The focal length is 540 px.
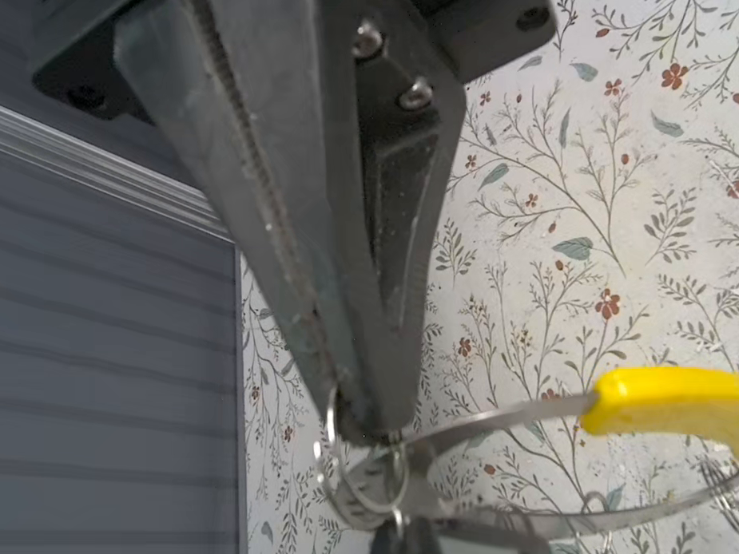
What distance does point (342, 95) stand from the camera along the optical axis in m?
0.086

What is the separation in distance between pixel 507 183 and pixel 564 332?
14.0 centimetres

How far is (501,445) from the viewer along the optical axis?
40.2cm

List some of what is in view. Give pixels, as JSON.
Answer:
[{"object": "keyring", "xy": [506, 419]}]

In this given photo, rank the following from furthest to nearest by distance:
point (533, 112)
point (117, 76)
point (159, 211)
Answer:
point (159, 211), point (533, 112), point (117, 76)

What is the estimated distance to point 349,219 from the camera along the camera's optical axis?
88 mm

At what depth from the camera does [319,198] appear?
0.085m

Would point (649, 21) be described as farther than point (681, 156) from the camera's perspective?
Yes

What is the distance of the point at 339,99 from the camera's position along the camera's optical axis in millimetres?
85

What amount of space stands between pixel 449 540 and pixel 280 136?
10.0 centimetres

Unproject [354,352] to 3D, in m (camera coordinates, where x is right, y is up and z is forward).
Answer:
(-0.002, -0.011, 0.088)

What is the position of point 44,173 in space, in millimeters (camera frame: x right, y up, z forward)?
(-415, 127, 712)

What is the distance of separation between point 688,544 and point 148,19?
1.142ft

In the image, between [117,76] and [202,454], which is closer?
[117,76]

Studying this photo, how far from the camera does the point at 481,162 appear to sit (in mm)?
493

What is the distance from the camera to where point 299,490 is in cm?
56.6

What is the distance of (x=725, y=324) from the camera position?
309mm

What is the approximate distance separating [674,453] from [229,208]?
1.049 ft
